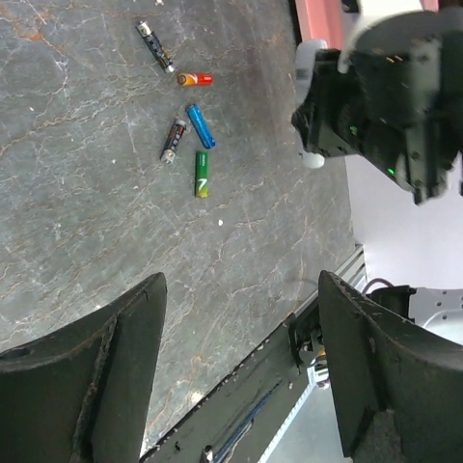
Q1. Distance from the jaw tips to the blue battery at (195, 115) along the approach axis? Use inches.
A1. 8.7

Q2. Determine the left-right offset of the blue battery at (195, 115) from the fingertips. Use inches. Count right as positive.
A2. -1.7

Q3. How far does the arm still need to advance before the fingertips are even with the orange battery at (186, 79)? Use inches.
A3. 9.3

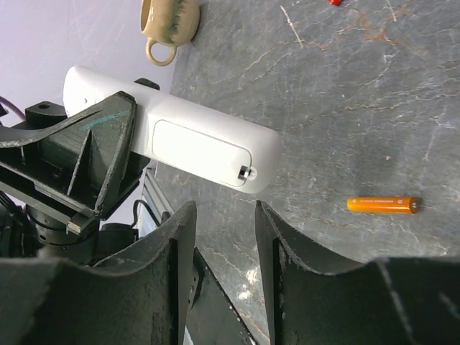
Q4. Distance from the jaw tips to the orange battery at (358, 204) along the approach axis? Use inches.
A4. 0.9

Q5. Determine the left-right offset of the orange battery at (358, 204) from the fingertips. Use inches. Use signs: + is right.
A5. 3.6

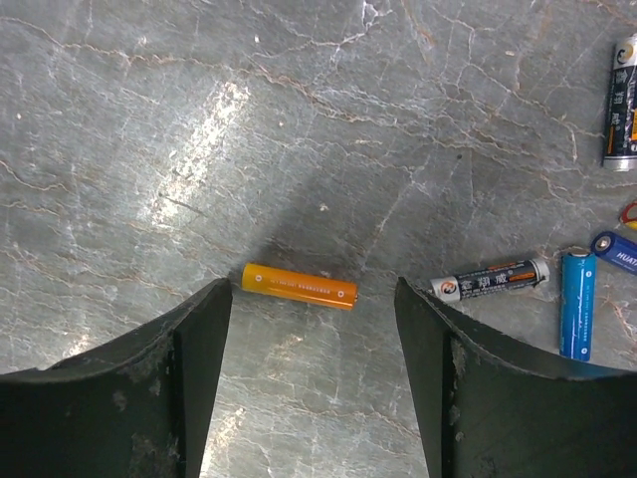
Q6. Determine the left-right offset of the orange battery at (262, 279) from the fingertips. Use inches. Use signs: + is right.
A6. -0.7

